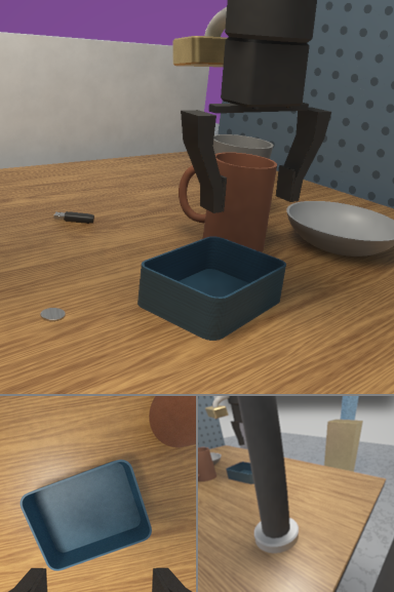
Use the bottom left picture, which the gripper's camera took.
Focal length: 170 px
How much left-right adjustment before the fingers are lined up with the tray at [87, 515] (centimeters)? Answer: It comes to 1.5 centimeters left.
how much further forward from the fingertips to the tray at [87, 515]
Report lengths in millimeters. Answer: 97 millimeters in the pointing direction.
